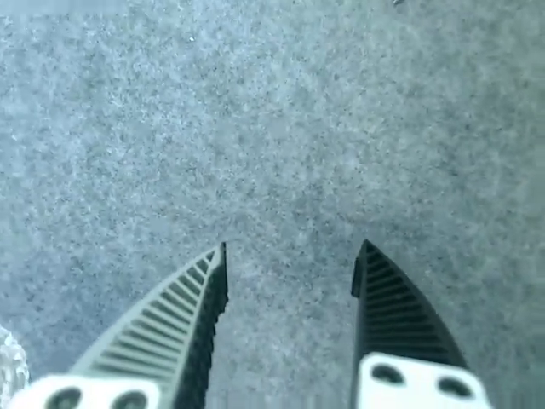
How far back from the lens is point <83, 138>?
Approximately 8.0 inches.
How far back from the lens is point <393, 66>?
Approximately 7.5 inches.
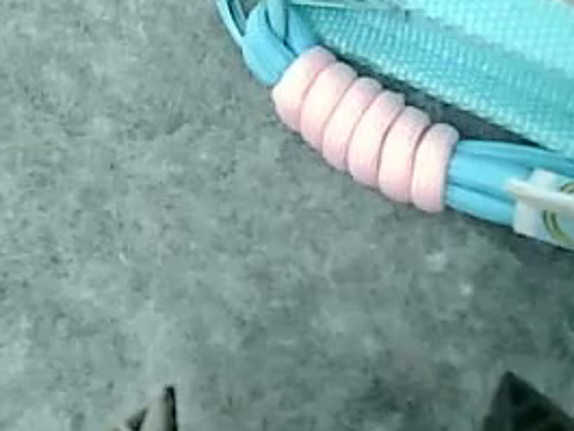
How far back from the lens is point <551, 27>?
Approximately 5.7 inches.
How far back from the lens is point <274, 393>?
Approximately 6.1 inches.
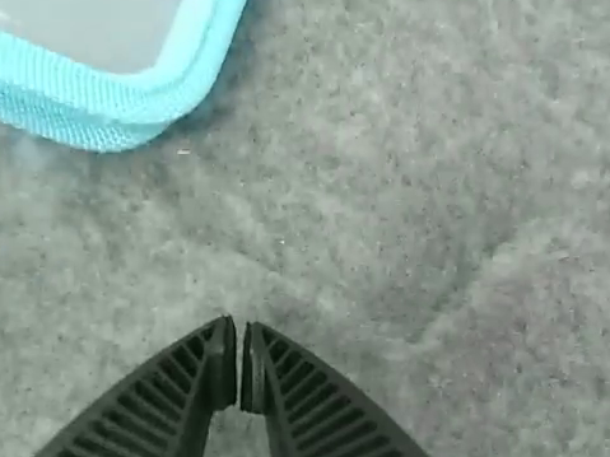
How far back from the lens is point <456, 85>?
Approximately 6.9 inches.
How far back from the lens is point <465, 234>?
Approximately 6.5 inches.
